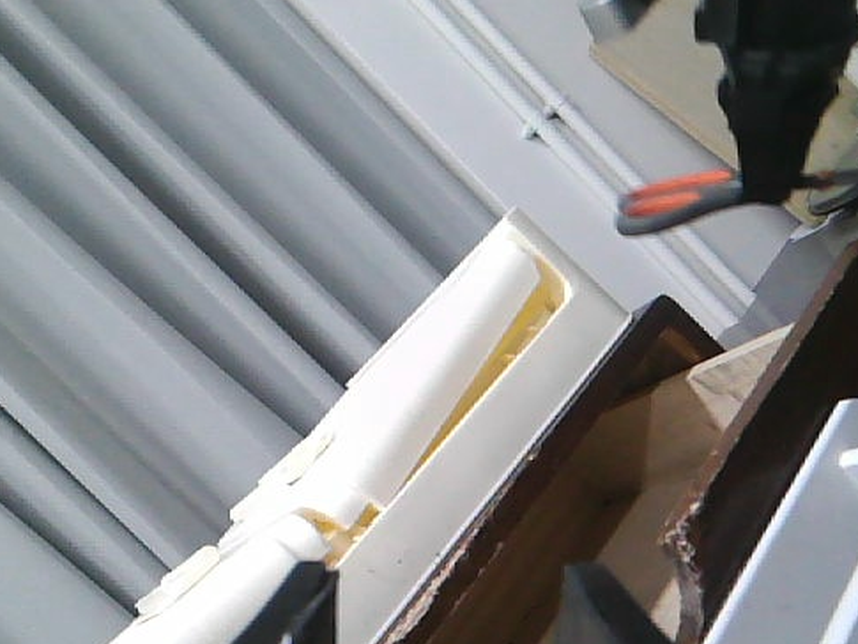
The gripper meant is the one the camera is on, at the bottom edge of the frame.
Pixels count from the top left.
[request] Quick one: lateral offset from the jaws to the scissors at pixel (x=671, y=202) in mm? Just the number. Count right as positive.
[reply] 128
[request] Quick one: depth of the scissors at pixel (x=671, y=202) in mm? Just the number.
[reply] 475
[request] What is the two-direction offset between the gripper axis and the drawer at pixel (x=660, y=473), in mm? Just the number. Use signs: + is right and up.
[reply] 107, -118
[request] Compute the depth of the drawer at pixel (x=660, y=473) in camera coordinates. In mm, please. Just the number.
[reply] 417
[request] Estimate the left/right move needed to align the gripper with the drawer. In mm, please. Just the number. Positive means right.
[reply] 107
